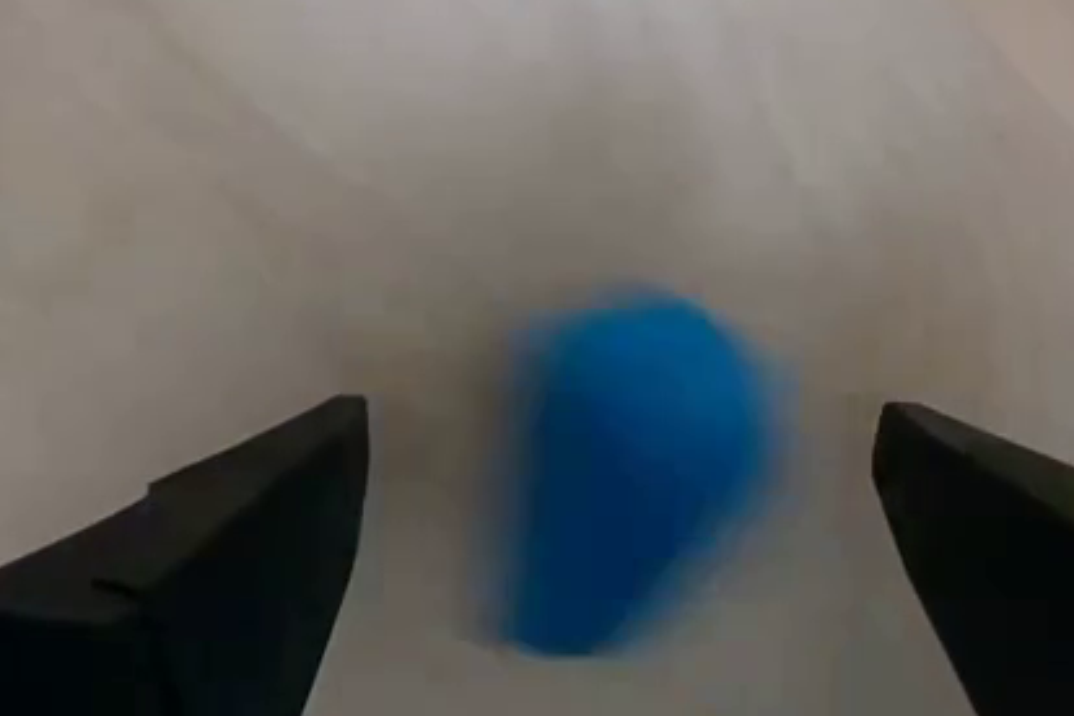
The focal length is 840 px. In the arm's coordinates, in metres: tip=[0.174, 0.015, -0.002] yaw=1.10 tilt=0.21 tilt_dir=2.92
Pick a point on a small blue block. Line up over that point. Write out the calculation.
Small blue block: at (634, 468)
Where the gripper would land: (626, 375)
Gap right in the picture ~ 0.002 m
Gap up in the picture ~ -0.016 m
Picture right, in the arm's axes = (cos(yaw), sin(yaw)) = (cos(1.10), sin(1.10)) = (0.454, 0.891)
Picture up, in the arm's axes = (-sin(yaw), cos(yaw)) = (-0.891, 0.454)
Move = gap right * picture right + gap up * picture up = 0.002 * (0.454, 0.891) + (-0.016) * (-0.891, 0.454) = (0.015, -0.005) m
New position = tip + move = (0.174, 0.015) + (0.015, -0.005) = (0.189, 0.010) m
Distance to move = sqrt(0.015**2 + (-0.005)**2) = 0.016 m
Lined up before moving (within 0.02 m)? 0.016 < 0.02, so yes
